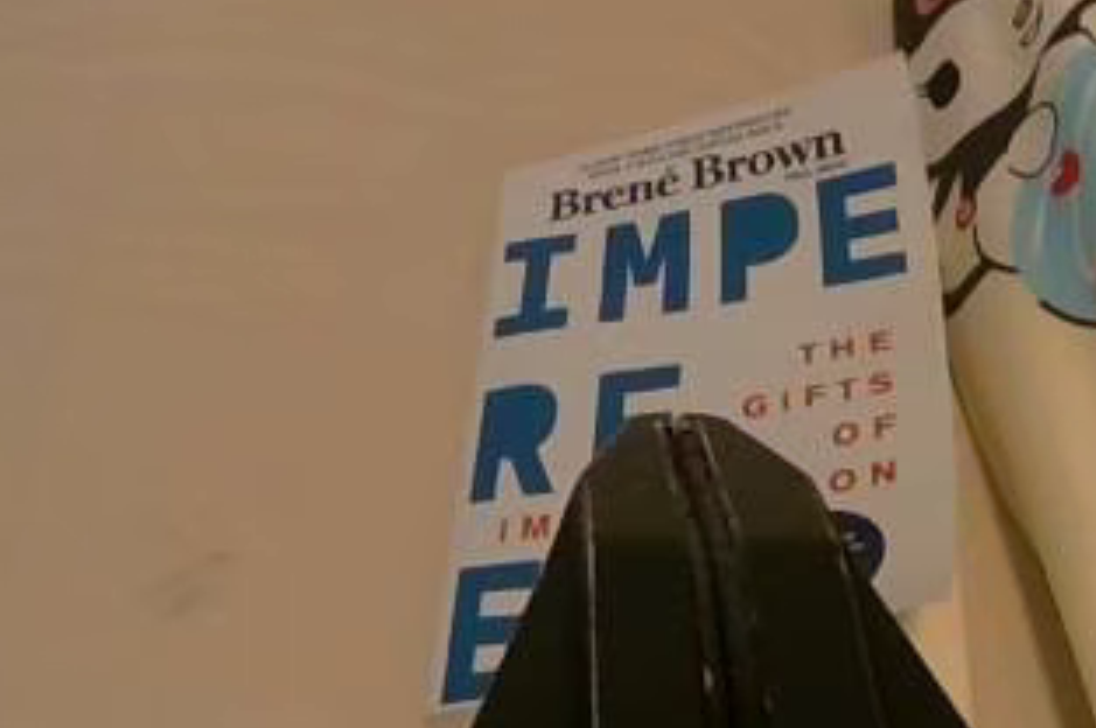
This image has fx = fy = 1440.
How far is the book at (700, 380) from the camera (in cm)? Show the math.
Real size ≈ 14.0 cm
Edges: (469, 433), (944, 326)
Apparent size = √((944 - 469)² + (433 - 326)²) = 487 px
Depth = focal length × real size / apparent size = 1440 × 14.0 / 487 = 41.4 cm
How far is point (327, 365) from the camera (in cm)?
46.5
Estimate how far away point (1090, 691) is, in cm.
35.8
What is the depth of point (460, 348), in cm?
45.9
